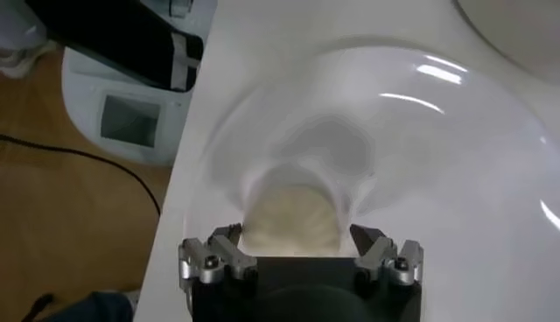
* **the surface at (229, 146) observed depth (centimeters):** 24.3
* **sensor-to-bun distance (centimeters):** 23.2
